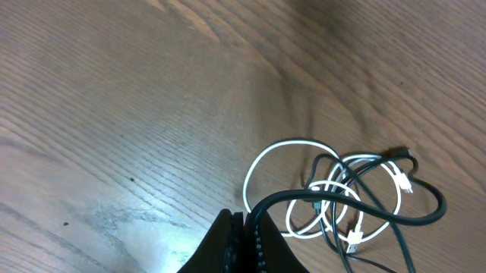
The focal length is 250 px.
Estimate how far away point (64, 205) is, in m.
0.244
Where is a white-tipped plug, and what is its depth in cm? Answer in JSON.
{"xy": [355, 235], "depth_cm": 26.6}
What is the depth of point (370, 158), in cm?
26.4
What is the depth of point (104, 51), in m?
0.240
